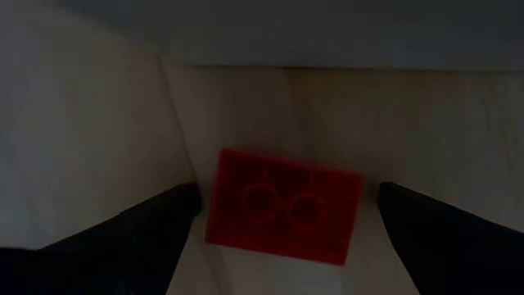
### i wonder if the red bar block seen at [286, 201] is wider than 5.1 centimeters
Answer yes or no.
No.

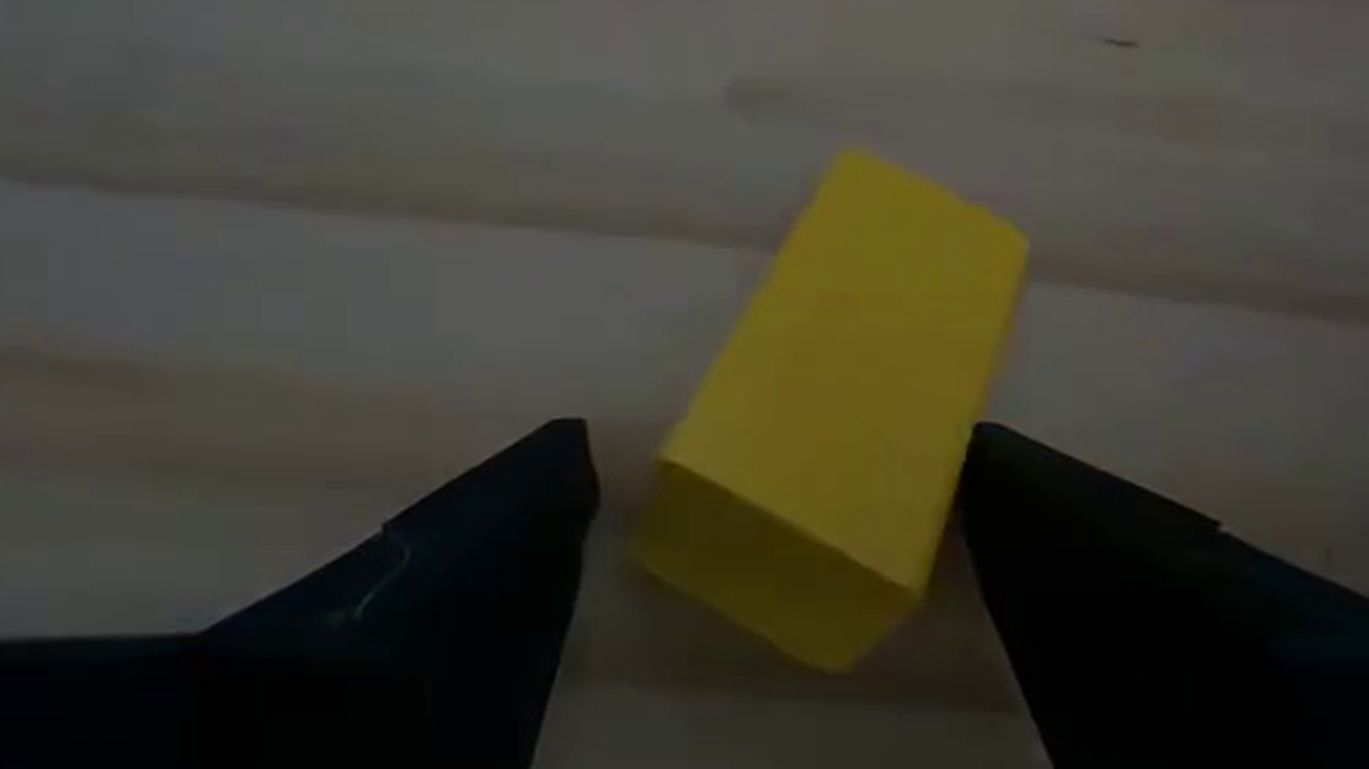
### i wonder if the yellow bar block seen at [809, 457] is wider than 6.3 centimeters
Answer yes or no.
No.

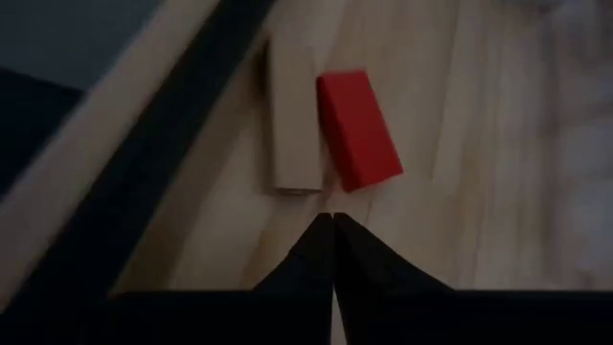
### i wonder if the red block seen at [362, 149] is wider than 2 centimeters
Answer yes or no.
Yes.

